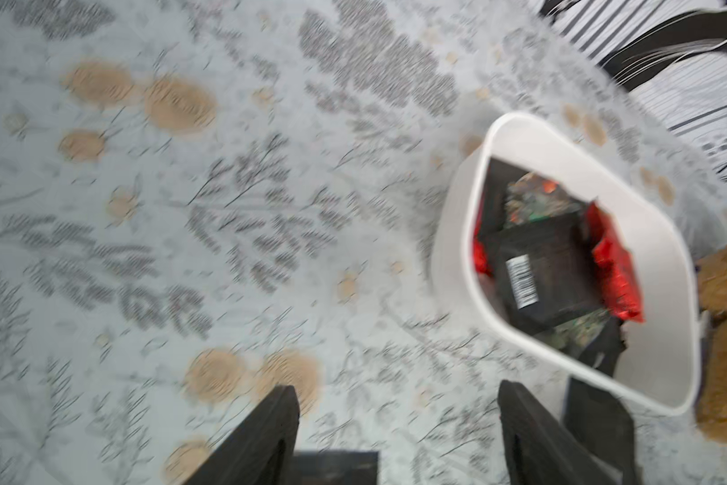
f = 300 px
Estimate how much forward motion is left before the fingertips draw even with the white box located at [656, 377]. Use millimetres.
112

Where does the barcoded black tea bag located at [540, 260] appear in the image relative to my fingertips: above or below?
Above

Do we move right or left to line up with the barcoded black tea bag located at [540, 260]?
right

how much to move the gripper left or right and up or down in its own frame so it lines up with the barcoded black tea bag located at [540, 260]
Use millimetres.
right by 118, down by 42

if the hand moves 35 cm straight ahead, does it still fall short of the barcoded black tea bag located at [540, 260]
No

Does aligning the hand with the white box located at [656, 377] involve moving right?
Yes

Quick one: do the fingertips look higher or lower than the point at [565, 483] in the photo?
Higher

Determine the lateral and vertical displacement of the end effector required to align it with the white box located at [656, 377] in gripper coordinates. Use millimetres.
right by 226, down by 135

